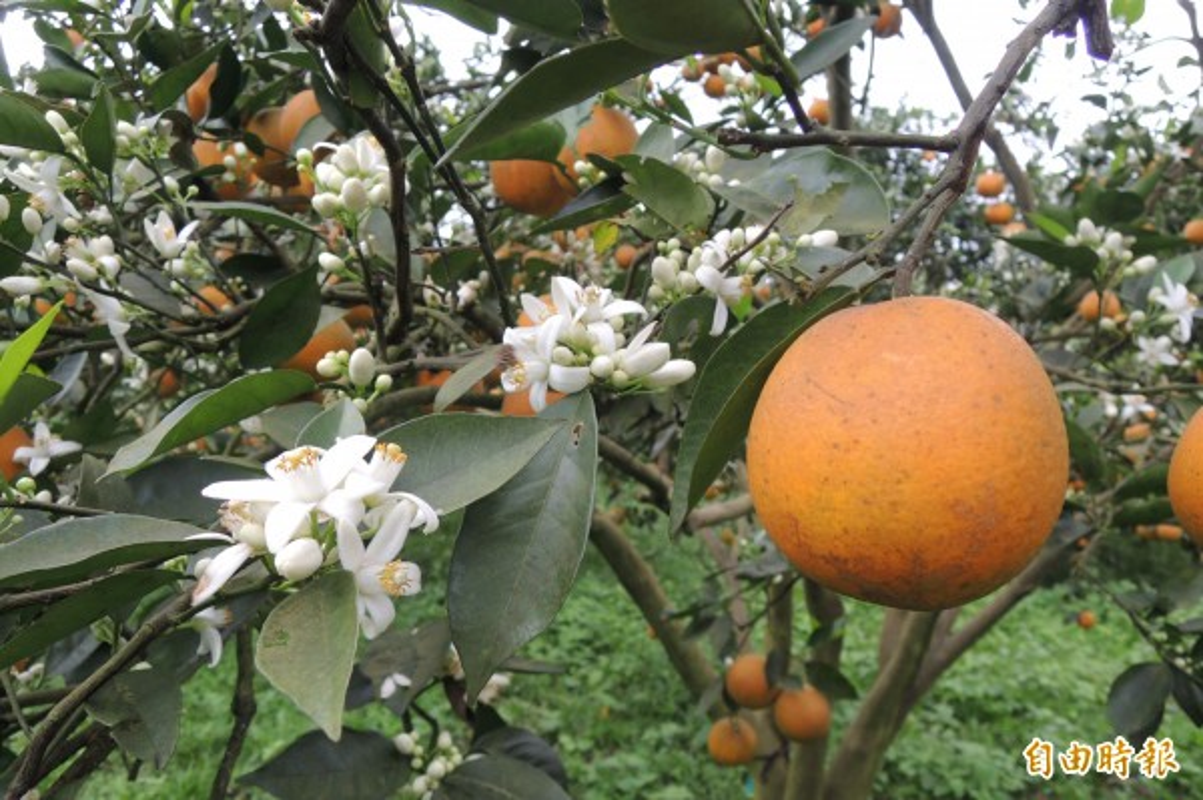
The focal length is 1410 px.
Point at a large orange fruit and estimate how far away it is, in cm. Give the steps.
Position in the image: (909, 454)
Edges: (748, 446), (1065, 462)
Apparent span = √((1065 - 748)² + (462 - 446)²) = 317 px
Real span ≈ 7.9 cm
Distance from the camera = focal length · real span / apparent span = 1410 · 7.9 / 317 = 35.1 cm
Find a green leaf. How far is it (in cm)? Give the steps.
Position in the image: (524, 548)
Edges: (468, 696), (592, 400)
Apparent span = √((592 - 468)² + (696 - 400)²) = 321 px
Real span ≈ 8.5 cm
Distance from the camera = focal length · real span / apparent span = 1410 · 8.5 / 321 = 37.3 cm
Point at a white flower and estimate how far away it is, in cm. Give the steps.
Position in the image: (301, 488)
Edges: (205, 496), (373, 442)
Apparent span = √((373 - 205)² + (496 - 442)²) = 176 px
Real span ≈ 4.3 cm
Distance from the camera = focal length · real span / apparent span = 1410 · 4.3 / 176 = 34.4 cm
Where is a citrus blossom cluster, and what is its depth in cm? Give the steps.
Position in the image: (323, 524)
Edges: (205, 534), (438, 524)
Apparent span = √((438 - 205)² + (534 - 524)²) = 233 px
Real span ≈ 5.7 cm
Distance from the camera = focal length · real span / apparent span = 1410 · 5.7 / 233 = 34.5 cm
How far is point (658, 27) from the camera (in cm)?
33.2
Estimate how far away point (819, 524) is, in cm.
35.6
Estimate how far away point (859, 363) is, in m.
0.355
